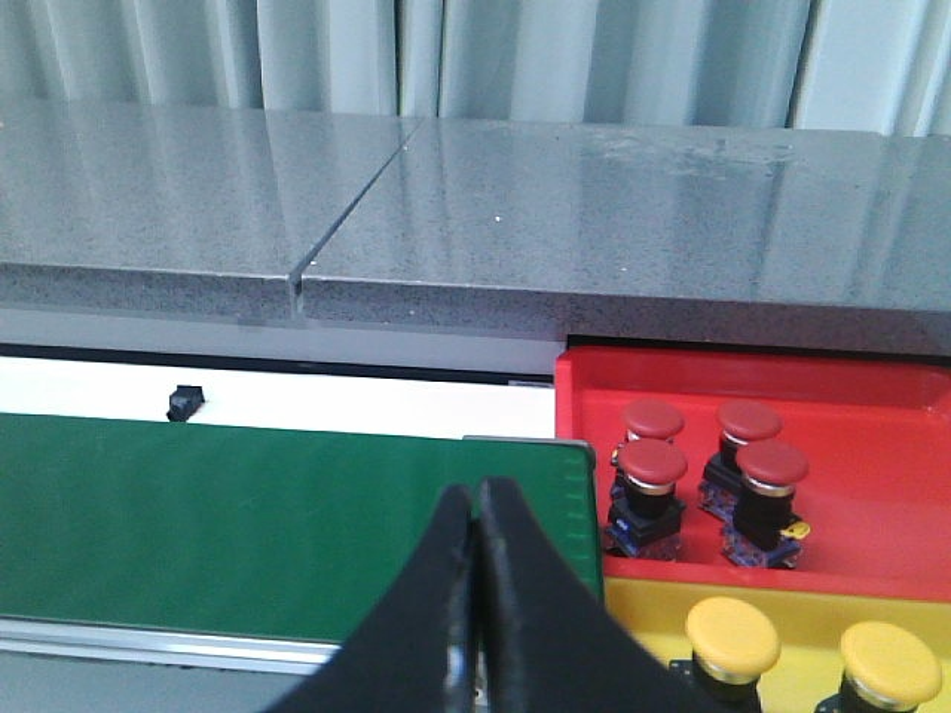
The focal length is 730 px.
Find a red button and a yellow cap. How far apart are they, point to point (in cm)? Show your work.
Red button: pixel (651, 461), depth ≈ 41.1 cm
Yellow cap: pixel (734, 639), depth ≈ 30.7 cm
Offset in the image plane ≈ 5.7 cm
Depth offset = 41.1 - 30.7 = 10.4 cm
Distance = √(offset in the image plane² + depth offset²) = √(5.7² + 10.4²) = 11.9 cm
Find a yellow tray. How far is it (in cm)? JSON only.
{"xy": [648, 608], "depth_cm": 39.9}
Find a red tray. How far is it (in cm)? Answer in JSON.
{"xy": [870, 422], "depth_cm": 57.4}
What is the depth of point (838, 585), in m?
0.39
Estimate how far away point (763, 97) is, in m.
1.14
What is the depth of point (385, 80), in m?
1.17
